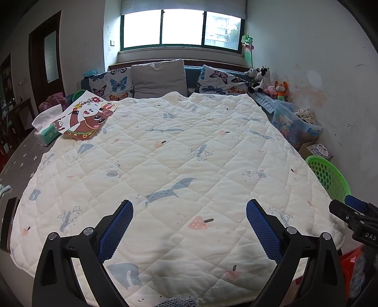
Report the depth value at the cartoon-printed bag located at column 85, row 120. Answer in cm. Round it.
The depth is 40cm.
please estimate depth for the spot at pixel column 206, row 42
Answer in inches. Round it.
72in or so.
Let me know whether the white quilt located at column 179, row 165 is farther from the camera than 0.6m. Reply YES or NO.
NO
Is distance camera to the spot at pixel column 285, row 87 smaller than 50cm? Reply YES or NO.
NO
